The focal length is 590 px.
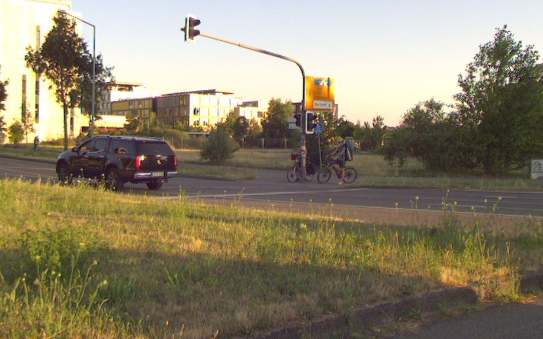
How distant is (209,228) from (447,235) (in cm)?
334

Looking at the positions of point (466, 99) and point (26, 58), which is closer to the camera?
point (466, 99)

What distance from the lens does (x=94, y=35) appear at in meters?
40.4

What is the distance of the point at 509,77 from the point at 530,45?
6.25 ft

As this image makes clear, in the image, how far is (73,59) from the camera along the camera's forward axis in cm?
4321

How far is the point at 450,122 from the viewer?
103 ft

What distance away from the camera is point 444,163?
107ft

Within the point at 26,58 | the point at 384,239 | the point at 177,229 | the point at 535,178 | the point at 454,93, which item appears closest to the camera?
the point at 384,239

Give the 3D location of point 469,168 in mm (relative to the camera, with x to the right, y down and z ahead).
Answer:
(10863, -104, 33343)

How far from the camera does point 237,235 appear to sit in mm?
8184

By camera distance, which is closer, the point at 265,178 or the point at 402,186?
the point at 402,186

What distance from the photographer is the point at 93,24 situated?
40.4m

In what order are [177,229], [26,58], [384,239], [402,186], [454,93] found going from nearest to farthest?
[384,239], [177,229], [402,186], [454,93], [26,58]

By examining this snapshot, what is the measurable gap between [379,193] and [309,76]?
832cm

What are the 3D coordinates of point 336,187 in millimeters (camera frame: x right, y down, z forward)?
(2442, 659, 22599)

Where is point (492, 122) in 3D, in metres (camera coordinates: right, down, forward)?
(11.63, -2.42, 31.90)

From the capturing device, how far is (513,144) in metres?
31.6

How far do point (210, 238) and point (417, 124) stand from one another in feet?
91.0

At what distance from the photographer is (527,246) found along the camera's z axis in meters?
7.83

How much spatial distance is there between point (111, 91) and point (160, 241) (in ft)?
126

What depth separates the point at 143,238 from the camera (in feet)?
25.8

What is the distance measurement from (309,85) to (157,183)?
932 centimetres
